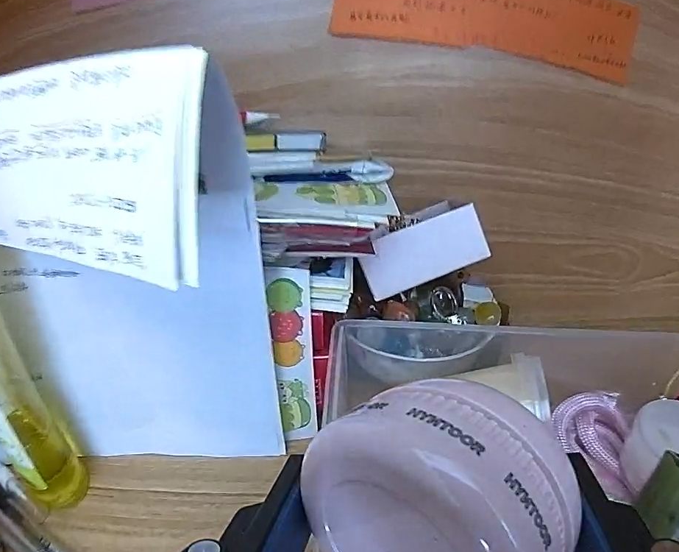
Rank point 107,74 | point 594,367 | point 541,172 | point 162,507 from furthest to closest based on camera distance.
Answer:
point 541,172 → point 594,367 → point 162,507 → point 107,74

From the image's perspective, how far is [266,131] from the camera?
24.9cm

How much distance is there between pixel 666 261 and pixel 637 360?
17.3 centimetres

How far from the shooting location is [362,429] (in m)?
0.080

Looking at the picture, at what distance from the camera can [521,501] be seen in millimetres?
66

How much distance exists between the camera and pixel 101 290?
0.194 m

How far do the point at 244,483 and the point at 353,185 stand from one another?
170mm

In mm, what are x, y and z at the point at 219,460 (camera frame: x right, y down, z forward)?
(-74, 104, 244)

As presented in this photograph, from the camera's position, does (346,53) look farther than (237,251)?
Yes

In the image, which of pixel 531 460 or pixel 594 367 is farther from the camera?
pixel 594 367

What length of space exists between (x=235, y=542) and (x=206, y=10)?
28.4 cm

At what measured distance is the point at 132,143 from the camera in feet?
0.380

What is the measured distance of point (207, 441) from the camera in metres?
0.242

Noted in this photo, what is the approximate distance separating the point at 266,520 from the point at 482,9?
0.965ft

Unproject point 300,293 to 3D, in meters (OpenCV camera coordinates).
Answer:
(-0.019, 0.008, 0.218)

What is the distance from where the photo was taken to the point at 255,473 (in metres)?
0.236

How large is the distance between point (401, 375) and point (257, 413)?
0.084 meters

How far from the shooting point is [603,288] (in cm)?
35.1

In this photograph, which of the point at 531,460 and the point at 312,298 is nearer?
the point at 531,460

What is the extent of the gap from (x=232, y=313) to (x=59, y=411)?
5.30 inches

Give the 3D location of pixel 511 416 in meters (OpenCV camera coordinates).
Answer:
(0.033, 0.027, 0.080)

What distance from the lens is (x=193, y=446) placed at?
0.800 ft

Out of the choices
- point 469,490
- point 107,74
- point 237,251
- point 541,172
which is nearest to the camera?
point 469,490
